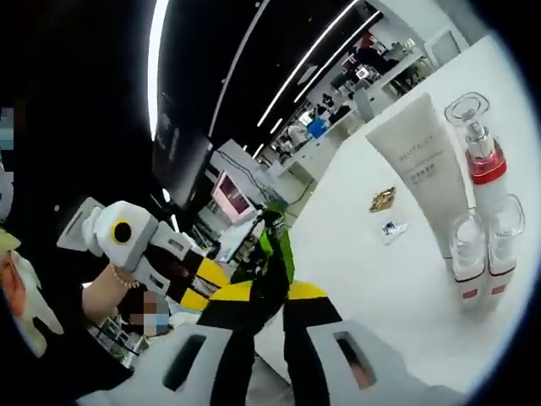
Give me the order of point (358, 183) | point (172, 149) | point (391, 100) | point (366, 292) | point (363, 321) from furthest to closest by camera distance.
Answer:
point (391, 100) > point (172, 149) > point (358, 183) > point (366, 292) > point (363, 321)

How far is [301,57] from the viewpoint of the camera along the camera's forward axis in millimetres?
3446

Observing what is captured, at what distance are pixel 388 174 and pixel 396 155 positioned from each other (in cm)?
36.0

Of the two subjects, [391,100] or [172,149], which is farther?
[391,100]

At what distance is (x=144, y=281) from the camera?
0.158m

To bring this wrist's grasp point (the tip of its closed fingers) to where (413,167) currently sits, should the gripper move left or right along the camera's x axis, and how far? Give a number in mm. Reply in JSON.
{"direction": "right", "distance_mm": 92}

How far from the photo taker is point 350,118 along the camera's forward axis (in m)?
2.225

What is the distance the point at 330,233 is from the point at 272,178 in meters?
3.550

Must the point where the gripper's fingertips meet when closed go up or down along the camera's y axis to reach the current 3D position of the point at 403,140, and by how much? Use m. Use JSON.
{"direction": "up", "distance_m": 0.098}

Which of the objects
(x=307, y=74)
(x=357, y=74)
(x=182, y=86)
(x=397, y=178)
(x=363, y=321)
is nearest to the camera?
(x=363, y=321)

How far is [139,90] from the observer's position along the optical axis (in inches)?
56.49

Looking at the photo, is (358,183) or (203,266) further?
(358,183)

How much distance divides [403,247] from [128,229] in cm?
36.7

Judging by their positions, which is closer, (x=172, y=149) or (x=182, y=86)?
(x=172, y=149)

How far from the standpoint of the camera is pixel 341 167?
73.8 cm

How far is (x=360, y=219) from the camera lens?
369 mm

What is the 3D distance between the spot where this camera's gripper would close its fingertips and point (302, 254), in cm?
38.0

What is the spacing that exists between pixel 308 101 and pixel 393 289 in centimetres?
587.6

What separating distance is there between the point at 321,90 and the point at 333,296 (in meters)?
5.749

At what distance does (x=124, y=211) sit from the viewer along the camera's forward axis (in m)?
0.146

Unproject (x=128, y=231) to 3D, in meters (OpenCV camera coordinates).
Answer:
(-0.152, 0.031, 0.151)

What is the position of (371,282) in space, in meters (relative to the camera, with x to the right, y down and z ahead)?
(0.158, 0.121, 0.221)

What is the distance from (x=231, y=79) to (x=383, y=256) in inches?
143.80

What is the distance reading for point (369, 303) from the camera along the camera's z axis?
194mm

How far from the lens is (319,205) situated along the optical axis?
661 millimetres

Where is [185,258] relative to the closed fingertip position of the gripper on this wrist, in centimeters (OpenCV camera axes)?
(-9.9, 0.4, 4.3)

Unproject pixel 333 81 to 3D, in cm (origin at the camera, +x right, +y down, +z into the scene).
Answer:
(191.2, -355.3, 409.4)
